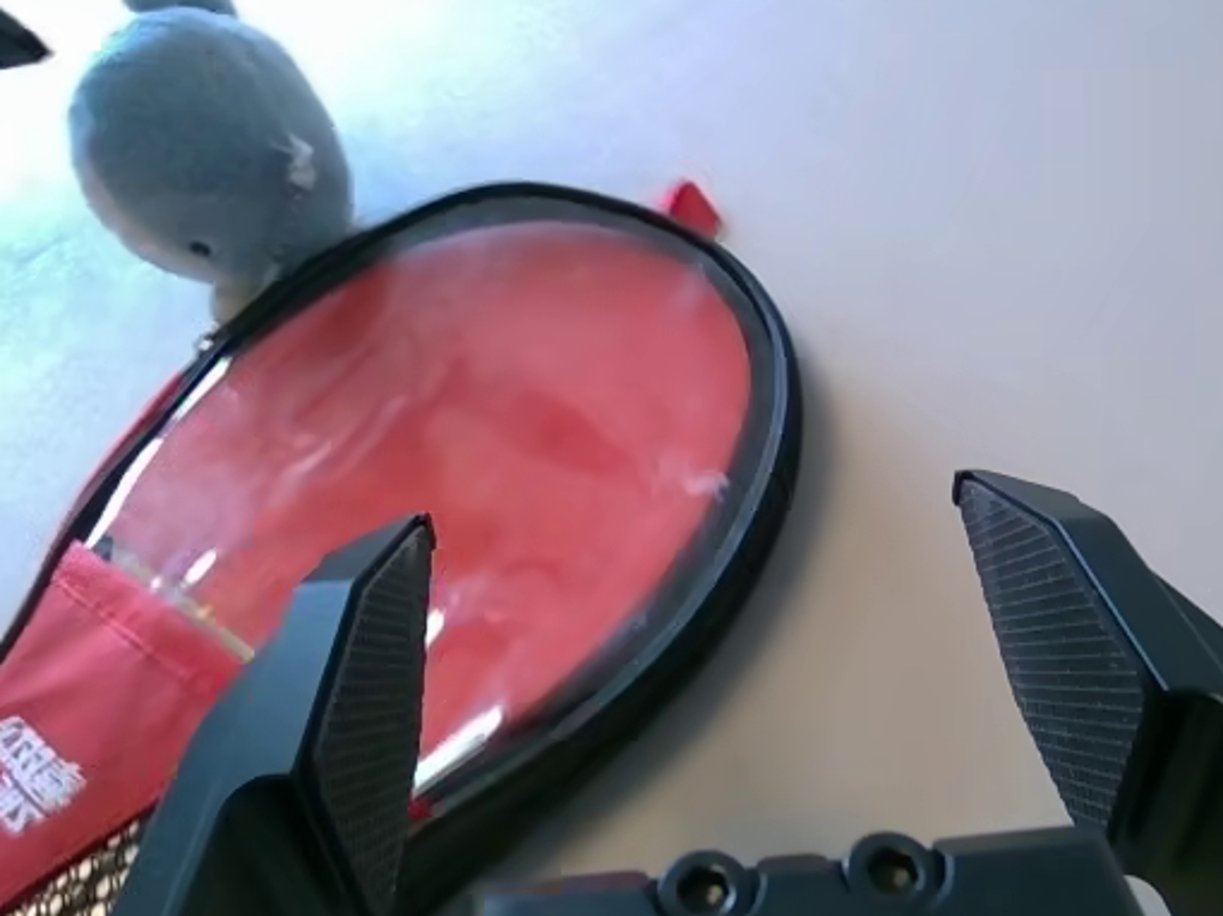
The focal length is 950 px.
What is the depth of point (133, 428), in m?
0.260
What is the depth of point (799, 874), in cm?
6.3
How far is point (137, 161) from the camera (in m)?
0.259
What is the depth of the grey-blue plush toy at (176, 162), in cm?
27.7
